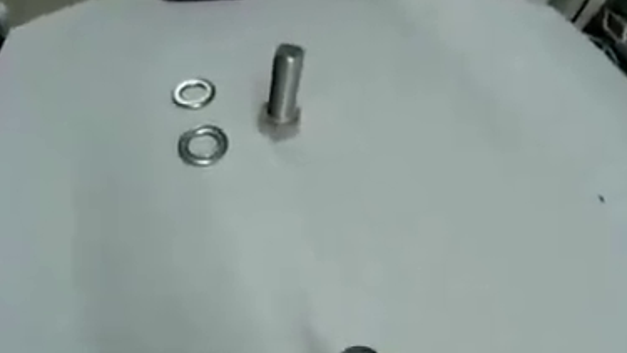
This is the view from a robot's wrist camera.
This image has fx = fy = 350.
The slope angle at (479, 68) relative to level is 0 degrees.
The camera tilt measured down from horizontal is 52 degrees.
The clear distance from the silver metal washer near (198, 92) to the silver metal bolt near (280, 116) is 44 mm.
